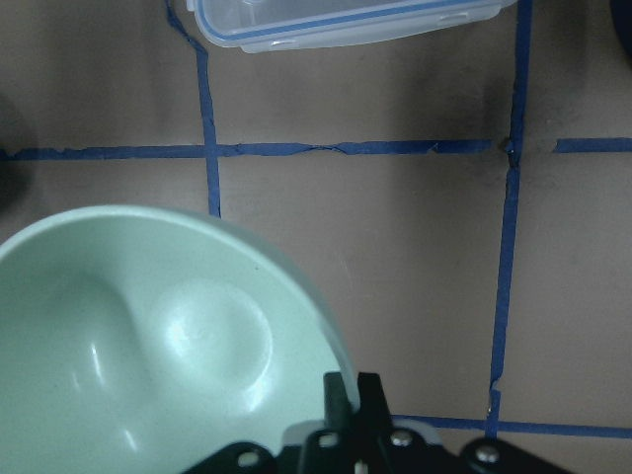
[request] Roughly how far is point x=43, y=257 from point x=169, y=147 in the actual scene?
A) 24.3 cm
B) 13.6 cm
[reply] A)
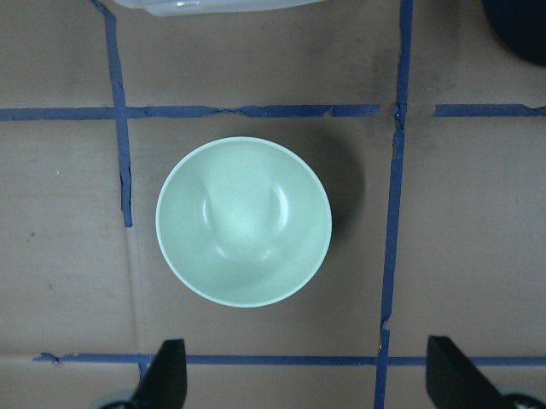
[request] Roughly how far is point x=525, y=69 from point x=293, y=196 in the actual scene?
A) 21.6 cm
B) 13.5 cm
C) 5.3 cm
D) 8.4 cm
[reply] A)
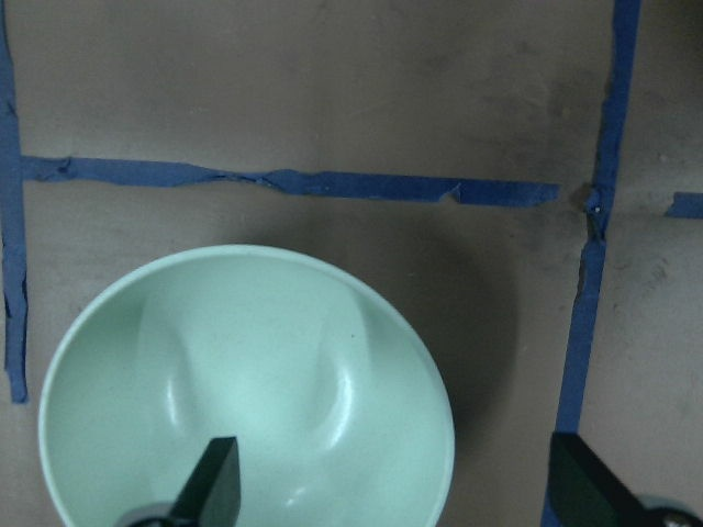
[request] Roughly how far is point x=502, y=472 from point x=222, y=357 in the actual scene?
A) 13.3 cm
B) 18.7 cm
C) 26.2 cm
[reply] A)
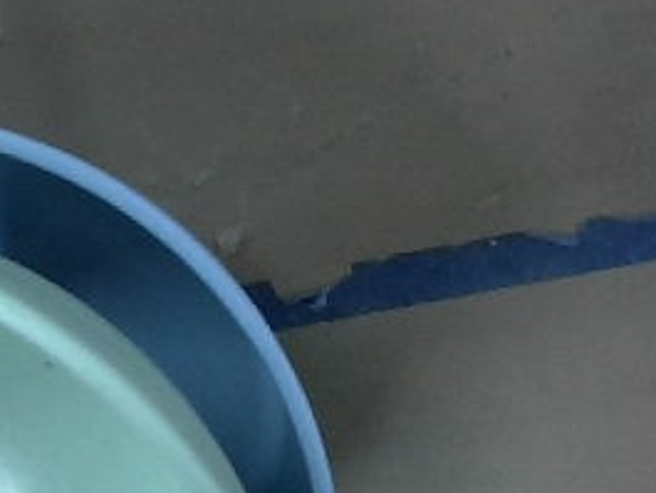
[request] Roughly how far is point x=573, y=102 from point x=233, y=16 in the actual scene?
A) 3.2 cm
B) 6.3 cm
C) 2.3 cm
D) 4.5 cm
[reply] B)
